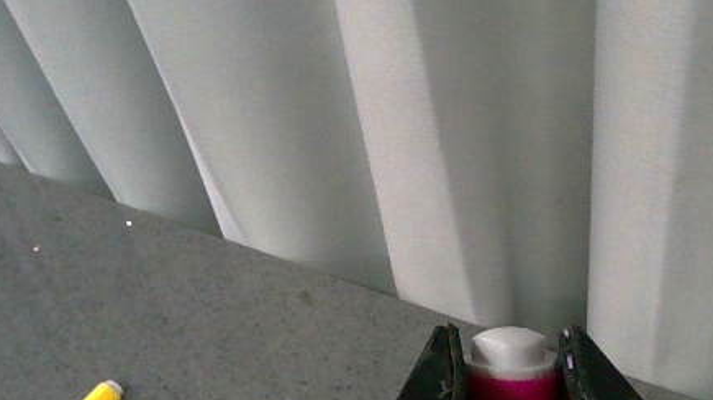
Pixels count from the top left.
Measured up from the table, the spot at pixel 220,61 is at 170mm.
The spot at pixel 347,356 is 0mm above the table.
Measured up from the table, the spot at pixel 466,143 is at 136mm.
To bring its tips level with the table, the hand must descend 238mm.
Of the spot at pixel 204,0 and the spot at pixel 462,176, the spot at pixel 462,176 is lower.
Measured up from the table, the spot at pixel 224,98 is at 143mm.
